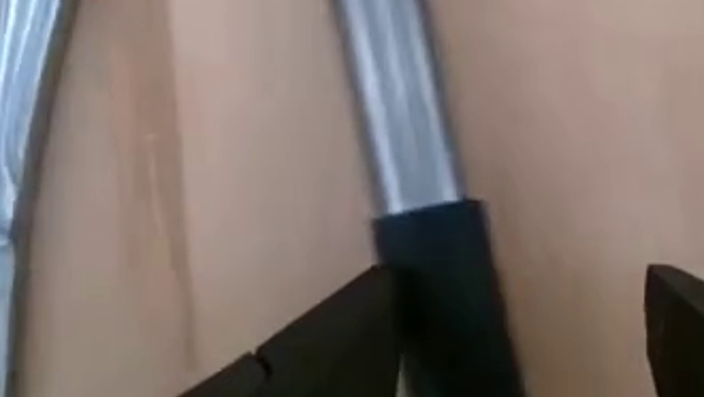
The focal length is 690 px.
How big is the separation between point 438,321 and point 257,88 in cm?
5.2

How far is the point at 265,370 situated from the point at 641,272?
7.3 centimetres

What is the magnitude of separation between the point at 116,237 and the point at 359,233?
0.042 m

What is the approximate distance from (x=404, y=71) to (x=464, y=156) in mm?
19

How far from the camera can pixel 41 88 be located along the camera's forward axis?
0.128 meters

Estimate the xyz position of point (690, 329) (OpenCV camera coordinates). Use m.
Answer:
(0.042, 0.016, 0.081)

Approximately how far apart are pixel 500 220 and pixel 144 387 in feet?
0.220

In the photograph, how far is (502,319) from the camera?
0.110 meters

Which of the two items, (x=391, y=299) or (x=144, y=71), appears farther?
(x=144, y=71)

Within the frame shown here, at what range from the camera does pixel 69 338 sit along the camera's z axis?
4.99 inches

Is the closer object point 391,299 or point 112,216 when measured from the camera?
point 391,299

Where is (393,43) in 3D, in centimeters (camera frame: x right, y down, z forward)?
(0.7, -2.6, 11.5)

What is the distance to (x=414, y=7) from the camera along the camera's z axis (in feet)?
0.382

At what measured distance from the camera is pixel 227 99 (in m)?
0.126

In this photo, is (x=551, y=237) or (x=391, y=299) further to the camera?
(x=551, y=237)

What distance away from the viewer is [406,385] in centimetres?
11.3

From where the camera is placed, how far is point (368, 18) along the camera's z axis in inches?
4.58

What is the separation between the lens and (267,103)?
12.5 cm

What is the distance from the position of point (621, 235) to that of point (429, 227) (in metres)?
0.036

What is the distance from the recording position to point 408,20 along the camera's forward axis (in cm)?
11.6

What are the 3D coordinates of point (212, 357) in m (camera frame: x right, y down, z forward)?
(-0.023, 0.027, 0.123)
